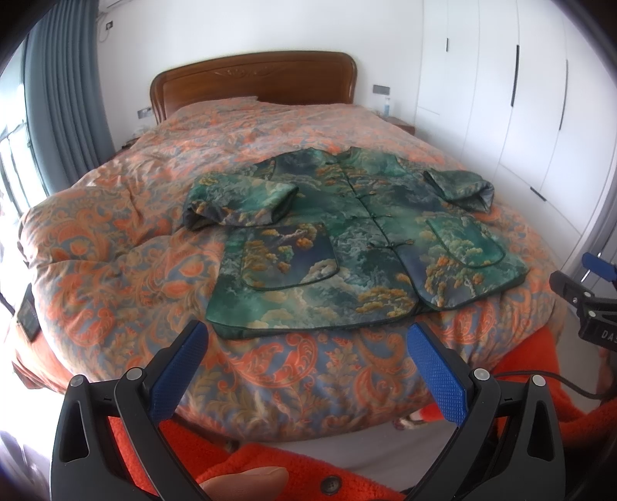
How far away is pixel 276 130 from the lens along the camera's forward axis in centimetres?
108.7

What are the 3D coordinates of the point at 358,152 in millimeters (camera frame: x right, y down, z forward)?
(179, -339, 728)

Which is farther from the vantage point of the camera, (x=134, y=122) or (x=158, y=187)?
(x=134, y=122)

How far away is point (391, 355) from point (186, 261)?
376mm

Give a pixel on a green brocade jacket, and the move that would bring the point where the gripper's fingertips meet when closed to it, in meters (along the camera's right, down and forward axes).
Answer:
(359, 239), offset (0.093, -0.059, 0.265)

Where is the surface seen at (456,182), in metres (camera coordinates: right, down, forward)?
(0.447, -0.210, 0.572)

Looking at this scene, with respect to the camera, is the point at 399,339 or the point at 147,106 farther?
the point at 147,106

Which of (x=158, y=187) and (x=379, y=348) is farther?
(x=158, y=187)

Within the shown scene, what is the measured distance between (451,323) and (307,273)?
23.4 centimetres

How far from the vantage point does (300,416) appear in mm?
242

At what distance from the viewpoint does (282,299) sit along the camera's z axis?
1.003ft

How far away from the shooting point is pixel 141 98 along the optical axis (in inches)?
59.73

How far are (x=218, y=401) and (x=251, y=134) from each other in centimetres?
109.9

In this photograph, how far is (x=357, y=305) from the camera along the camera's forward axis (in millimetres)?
293

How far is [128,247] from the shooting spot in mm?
429

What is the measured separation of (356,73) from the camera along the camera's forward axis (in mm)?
1723

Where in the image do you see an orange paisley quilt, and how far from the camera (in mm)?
[116, 247], 410 mm

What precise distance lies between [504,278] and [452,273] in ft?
0.380

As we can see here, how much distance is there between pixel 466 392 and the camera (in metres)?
0.057
